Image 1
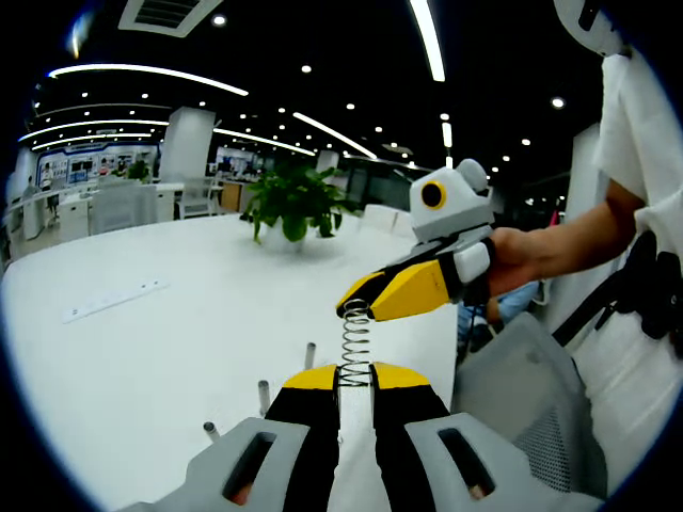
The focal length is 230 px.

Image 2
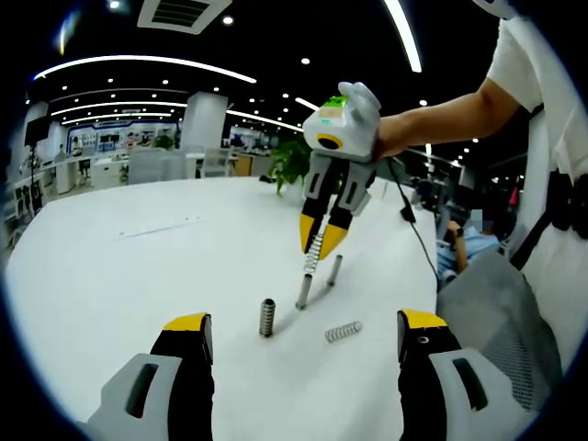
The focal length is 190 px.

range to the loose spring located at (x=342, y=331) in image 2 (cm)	22.6
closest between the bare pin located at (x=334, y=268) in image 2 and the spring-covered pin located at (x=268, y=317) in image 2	spring-covered pin
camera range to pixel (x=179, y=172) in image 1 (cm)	377.3
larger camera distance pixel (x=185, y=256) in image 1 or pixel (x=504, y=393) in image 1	pixel (x=185, y=256) in image 1
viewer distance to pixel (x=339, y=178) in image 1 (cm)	553.7
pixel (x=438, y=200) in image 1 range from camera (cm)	19.7
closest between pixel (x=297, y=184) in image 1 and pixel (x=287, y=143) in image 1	pixel (x=297, y=184) in image 1
